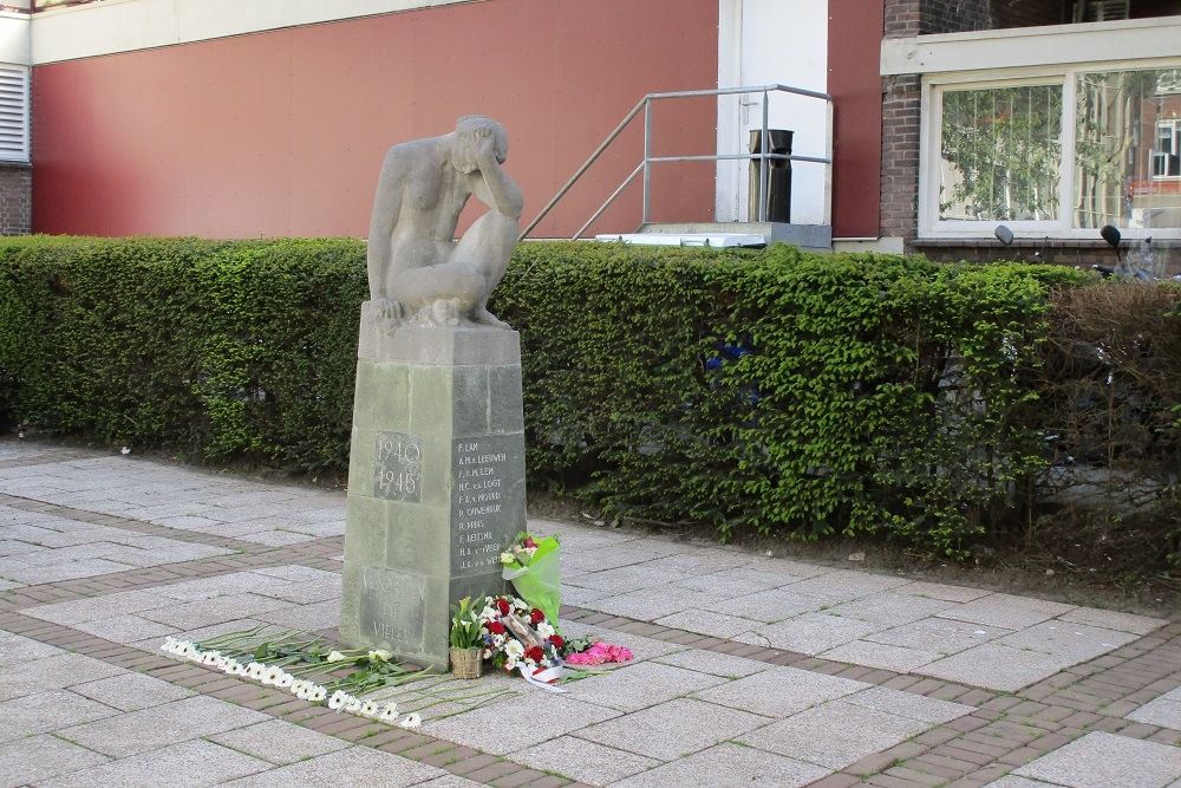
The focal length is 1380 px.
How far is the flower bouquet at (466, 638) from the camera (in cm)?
594.9
